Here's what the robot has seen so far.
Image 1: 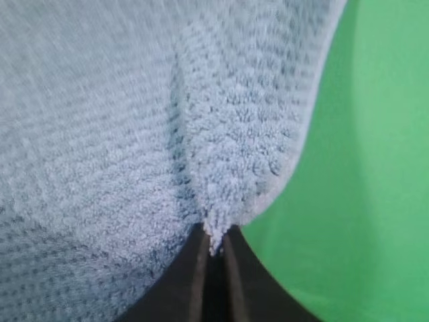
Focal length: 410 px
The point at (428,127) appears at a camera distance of 23 cm.
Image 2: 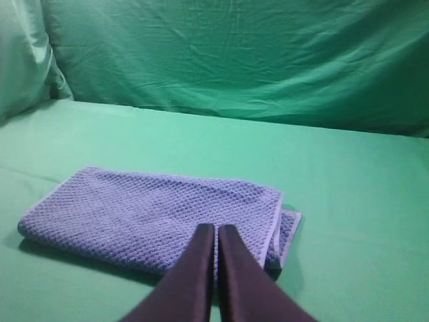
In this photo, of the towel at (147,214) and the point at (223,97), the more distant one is the point at (223,97).
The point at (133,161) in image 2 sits 75 cm from the camera.
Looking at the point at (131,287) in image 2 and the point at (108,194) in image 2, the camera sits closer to the point at (131,287) in image 2.
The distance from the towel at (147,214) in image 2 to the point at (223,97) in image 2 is 43 cm.
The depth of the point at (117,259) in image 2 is 50 cm.
